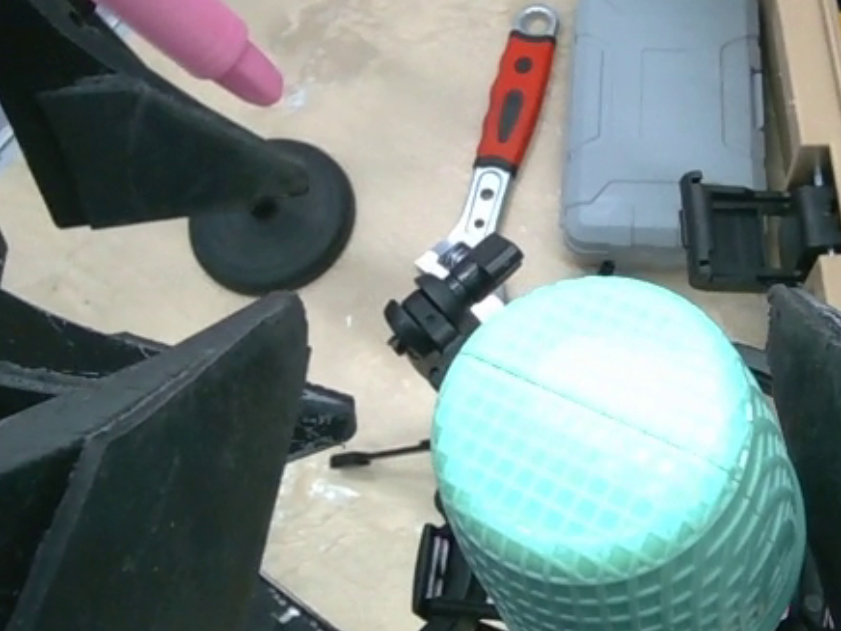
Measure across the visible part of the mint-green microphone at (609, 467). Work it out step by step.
True size: about 5.0 cm
Edges: (433, 467), (793, 467)
Size in the image = 793 - 433 = 360 px
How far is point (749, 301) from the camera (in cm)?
50.8
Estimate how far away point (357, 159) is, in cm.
57.2
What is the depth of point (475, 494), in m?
0.11
